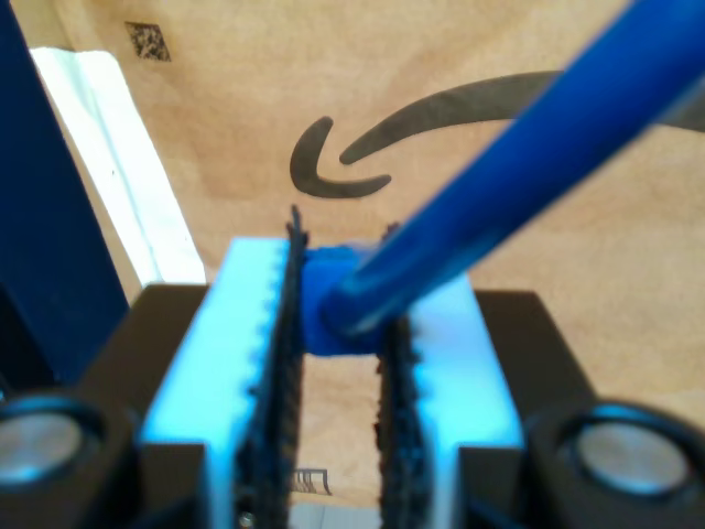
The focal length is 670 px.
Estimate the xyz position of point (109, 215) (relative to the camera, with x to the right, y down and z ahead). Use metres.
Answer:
(-0.140, -0.026, 0.376)

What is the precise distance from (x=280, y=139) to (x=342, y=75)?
0.153ft

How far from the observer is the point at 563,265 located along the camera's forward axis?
1.163ft

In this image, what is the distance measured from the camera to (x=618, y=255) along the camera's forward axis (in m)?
0.34

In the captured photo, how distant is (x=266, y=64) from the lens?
0.995ft

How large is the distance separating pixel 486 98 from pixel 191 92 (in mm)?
137

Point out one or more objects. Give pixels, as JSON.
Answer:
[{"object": "cable", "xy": [496, 166]}]

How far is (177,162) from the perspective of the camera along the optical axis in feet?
1.13

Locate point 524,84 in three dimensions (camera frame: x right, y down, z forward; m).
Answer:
(0.072, -0.077, 0.294)

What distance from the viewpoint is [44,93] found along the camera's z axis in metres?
0.34

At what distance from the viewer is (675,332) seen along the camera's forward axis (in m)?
0.37

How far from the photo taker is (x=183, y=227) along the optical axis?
37.4 cm

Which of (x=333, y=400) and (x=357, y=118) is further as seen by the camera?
(x=333, y=400)

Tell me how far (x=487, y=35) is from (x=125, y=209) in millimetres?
214

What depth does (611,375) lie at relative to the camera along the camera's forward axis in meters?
0.40

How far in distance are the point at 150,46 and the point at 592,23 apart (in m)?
0.19

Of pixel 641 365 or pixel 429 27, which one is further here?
pixel 641 365
